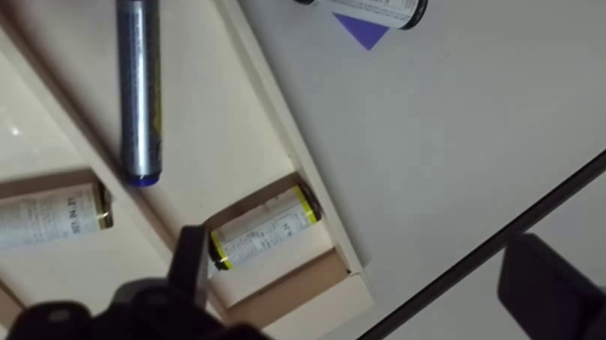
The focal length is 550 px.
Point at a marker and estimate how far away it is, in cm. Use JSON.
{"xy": [138, 80], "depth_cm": 24.2}
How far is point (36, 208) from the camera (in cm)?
25.6
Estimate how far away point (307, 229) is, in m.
0.335
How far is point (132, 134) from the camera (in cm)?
25.5
